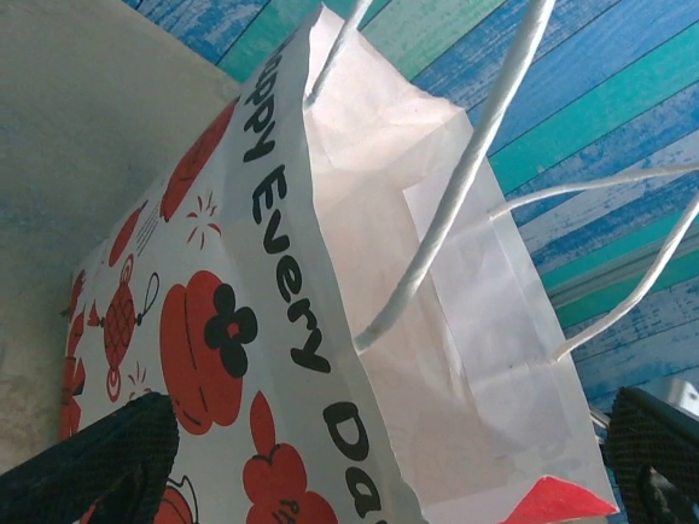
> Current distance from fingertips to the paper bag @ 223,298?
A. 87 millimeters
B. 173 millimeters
A
